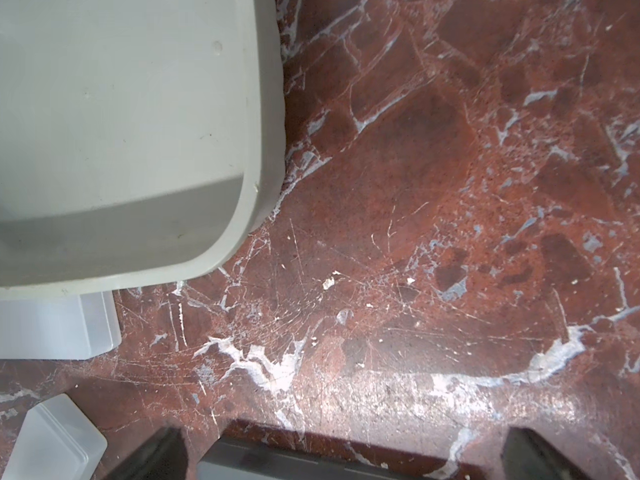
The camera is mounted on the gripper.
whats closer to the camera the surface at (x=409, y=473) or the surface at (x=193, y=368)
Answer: The surface at (x=409, y=473), I think.
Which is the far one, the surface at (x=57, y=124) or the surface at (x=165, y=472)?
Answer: That would be the surface at (x=57, y=124).
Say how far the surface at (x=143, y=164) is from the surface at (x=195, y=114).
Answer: 5.7 centimeters or so.
